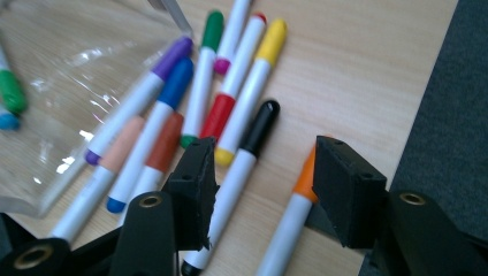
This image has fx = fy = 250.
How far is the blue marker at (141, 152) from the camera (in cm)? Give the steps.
True span ~ 13.5 cm
Edges: (111, 212), (189, 59)
Span in pixels = sqrt((189 - 111)**2 + (212 - 59)**2) = 172 px
Depth = focal length * true span / span in pixels = 250 * 13.5 / 172 = 19.6 cm
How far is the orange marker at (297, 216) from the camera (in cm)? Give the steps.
True span ~ 1.4 cm
Edges: (286, 211), (306, 220)
Span in pixels = sqrt((306 - 286)**2 + (220 - 211)**2) = 22 px
Depth = focal length * true span / span in pixels = 250 * 1.4 / 22 = 15.9 cm
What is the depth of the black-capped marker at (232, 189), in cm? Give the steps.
True span ~ 1.4 cm
Edges: (221, 184), (240, 193)
Span in pixels = sqrt((240 - 221)**2 + (193 - 184)**2) = 21 px
Depth = focal length * true span / span in pixels = 250 * 1.4 / 21 = 16.7 cm
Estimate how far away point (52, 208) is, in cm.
19.7
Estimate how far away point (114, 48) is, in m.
0.249
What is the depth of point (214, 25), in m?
0.224
